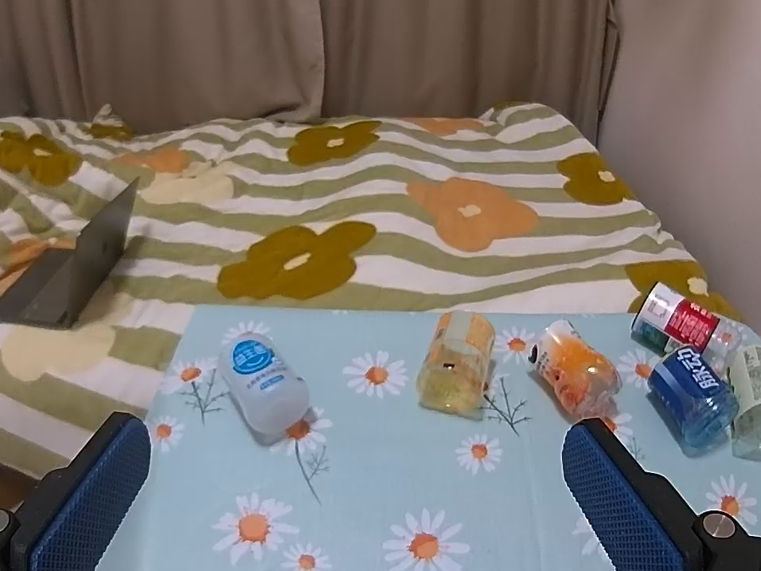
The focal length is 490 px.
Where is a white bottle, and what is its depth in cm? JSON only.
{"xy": [271, 396], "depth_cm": 39.0}
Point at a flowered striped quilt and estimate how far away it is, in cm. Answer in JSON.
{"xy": [501, 209], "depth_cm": 106.7}
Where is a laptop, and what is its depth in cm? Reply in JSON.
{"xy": [33, 303], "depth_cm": 83.0}
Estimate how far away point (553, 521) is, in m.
0.340
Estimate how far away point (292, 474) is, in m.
0.388
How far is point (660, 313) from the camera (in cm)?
46.1
